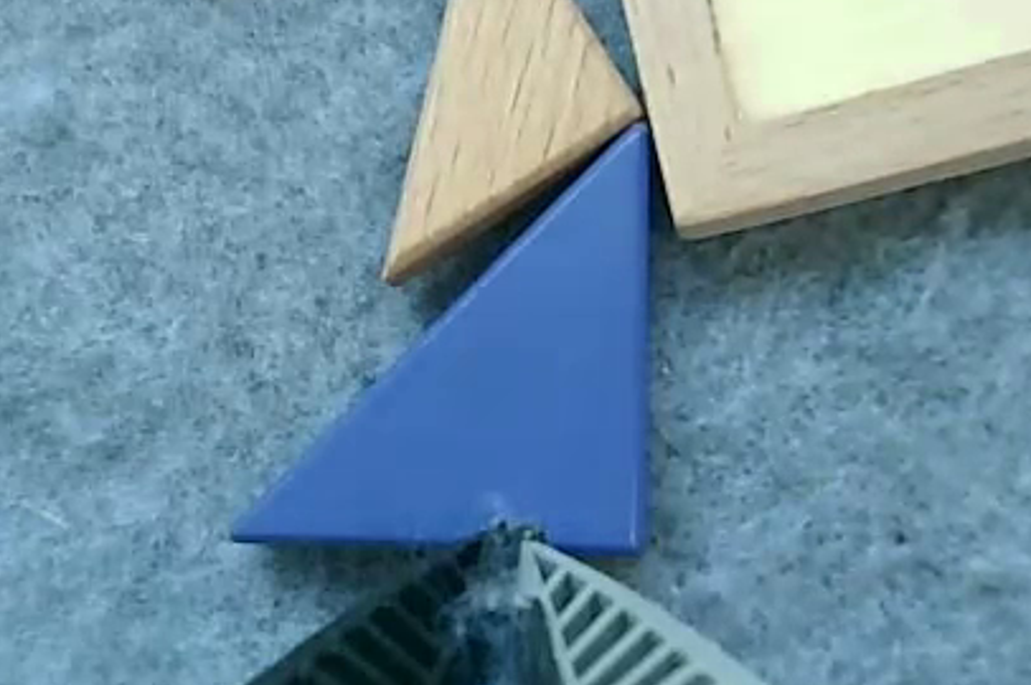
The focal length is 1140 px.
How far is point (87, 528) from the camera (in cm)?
13.9
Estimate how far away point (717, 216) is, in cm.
12.0
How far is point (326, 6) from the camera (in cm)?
13.7
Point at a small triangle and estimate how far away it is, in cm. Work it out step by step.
Pixel: (504, 87)
Edges: (429, 71), (637, 121)
Apparent span = √((637 - 429)² + (121 - 71)²) = 214 px
True span ≈ 2.4 cm
Depth = focal length · true span / apparent span = 1140 · 2.4 / 214 = 12.8 cm
